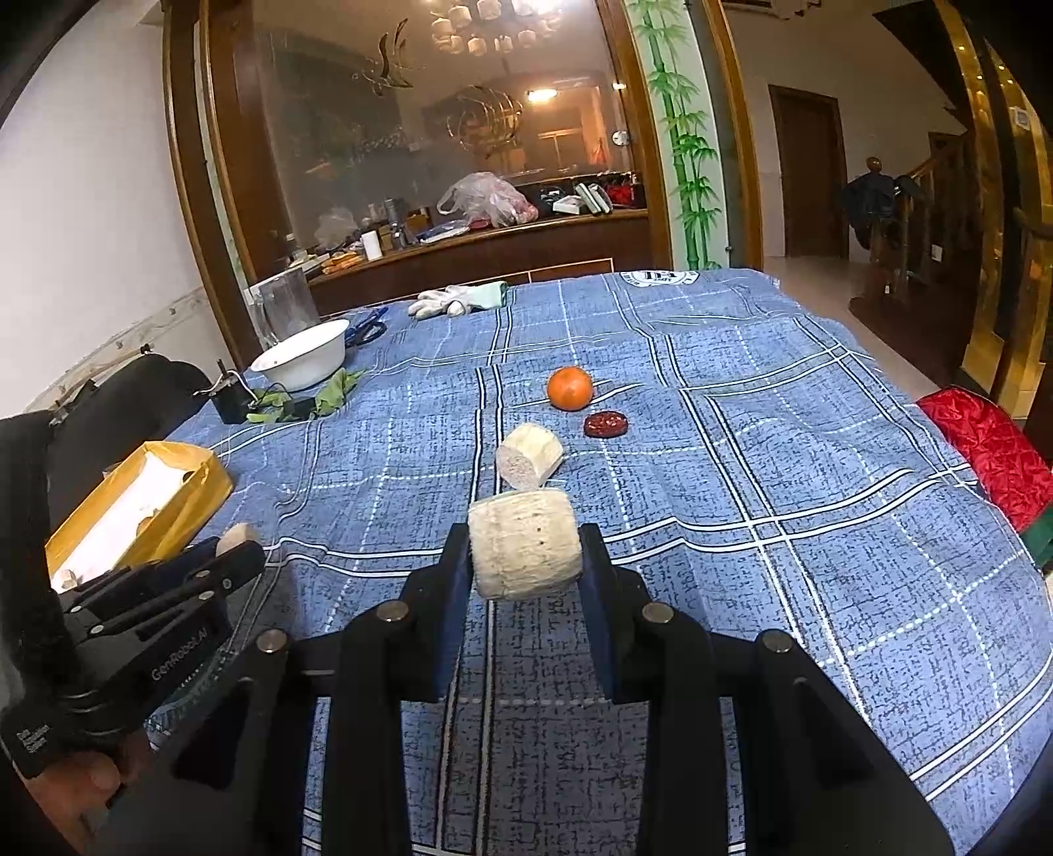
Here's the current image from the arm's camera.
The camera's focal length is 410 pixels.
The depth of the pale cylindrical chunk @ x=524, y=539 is 0.107 m.
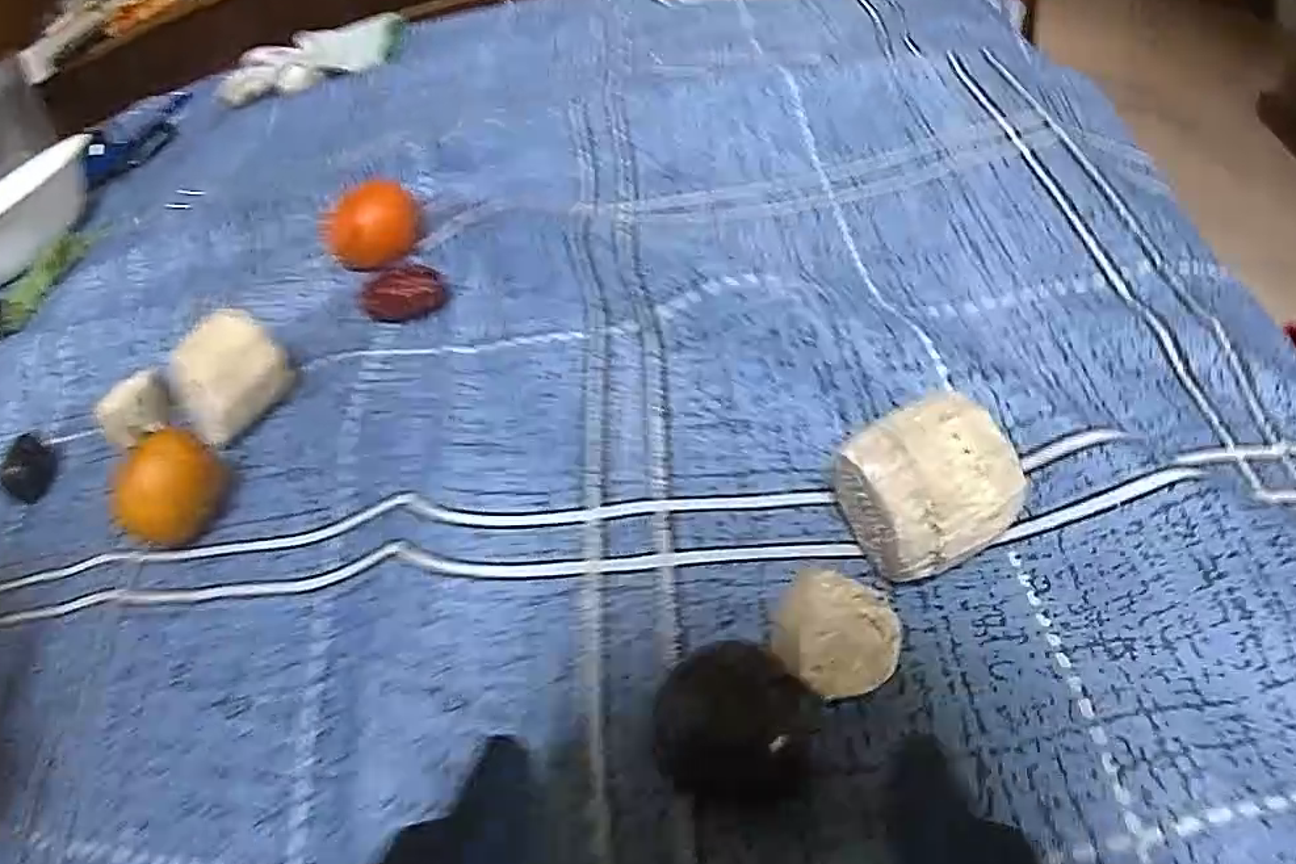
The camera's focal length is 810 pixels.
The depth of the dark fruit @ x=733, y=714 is 0.127 m.
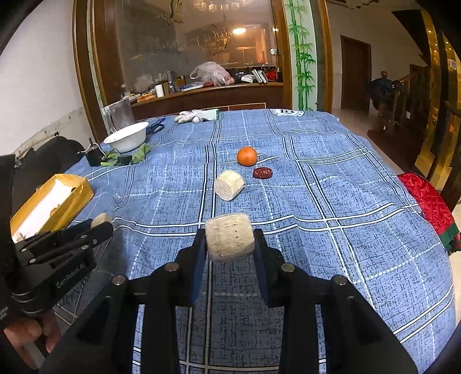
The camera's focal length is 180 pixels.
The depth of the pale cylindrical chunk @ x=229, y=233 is 0.106 m.
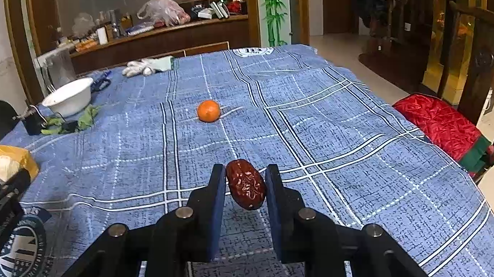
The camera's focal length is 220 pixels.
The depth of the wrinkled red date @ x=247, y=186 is 0.114 m.
